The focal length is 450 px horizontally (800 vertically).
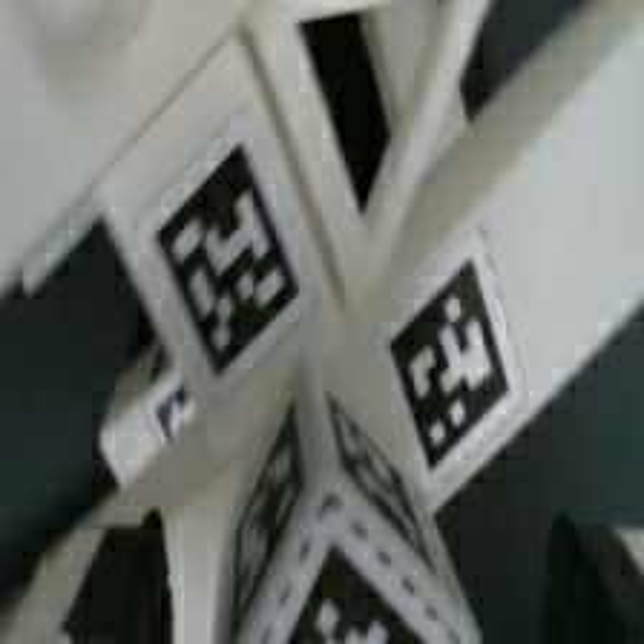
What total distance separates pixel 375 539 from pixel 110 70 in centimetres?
6.8

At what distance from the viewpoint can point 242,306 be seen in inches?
3.83

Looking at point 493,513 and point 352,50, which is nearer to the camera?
point 352,50

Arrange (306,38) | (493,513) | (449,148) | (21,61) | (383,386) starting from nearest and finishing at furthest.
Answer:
(21,61) < (383,386) < (449,148) < (306,38) < (493,513)

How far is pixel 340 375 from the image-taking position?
102 mm

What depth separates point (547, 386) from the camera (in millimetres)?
110

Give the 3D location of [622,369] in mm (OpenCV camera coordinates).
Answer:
(139, 14, 214)

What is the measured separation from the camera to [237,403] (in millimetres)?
101

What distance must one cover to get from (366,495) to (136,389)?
0.139 metres

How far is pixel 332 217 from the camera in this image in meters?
0.104

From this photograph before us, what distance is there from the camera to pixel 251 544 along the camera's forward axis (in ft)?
0.284

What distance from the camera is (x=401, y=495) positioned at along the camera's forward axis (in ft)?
0.300

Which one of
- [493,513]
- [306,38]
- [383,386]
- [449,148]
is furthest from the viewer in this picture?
[493,513]

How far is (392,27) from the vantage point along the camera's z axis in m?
0.161

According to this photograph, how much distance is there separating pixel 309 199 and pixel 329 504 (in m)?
0.046

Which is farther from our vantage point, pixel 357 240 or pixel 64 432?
pixel 64 432

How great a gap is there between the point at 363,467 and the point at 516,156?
5.3 centimetres

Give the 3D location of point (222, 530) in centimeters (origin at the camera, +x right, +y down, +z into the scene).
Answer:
(-2.4, 2.7, 10.4)

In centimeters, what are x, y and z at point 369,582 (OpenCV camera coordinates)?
(0.7, 2.3, 7.2)

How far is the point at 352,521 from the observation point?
2.74 inches

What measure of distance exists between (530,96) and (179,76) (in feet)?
0.268

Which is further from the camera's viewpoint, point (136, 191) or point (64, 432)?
point (64, 432)
